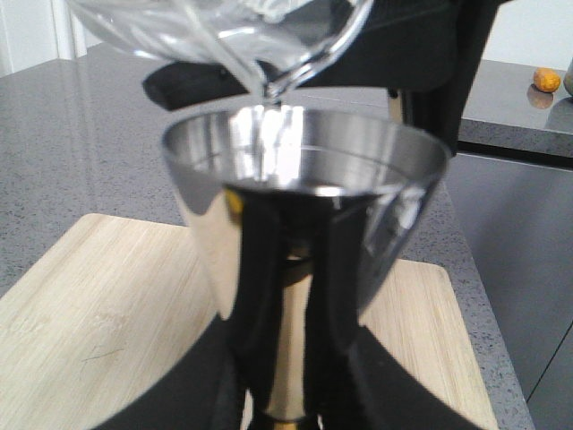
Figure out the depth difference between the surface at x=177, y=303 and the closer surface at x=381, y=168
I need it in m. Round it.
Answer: 0.15 metres behind.
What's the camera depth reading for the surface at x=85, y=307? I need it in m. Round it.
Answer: It's about 0.26 metres away.
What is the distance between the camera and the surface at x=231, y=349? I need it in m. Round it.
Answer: Depth: 0.08 metres.
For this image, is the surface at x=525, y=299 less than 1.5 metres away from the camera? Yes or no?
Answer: Yes.
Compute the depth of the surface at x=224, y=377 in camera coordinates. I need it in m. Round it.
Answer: The depth is 0.07 metres.
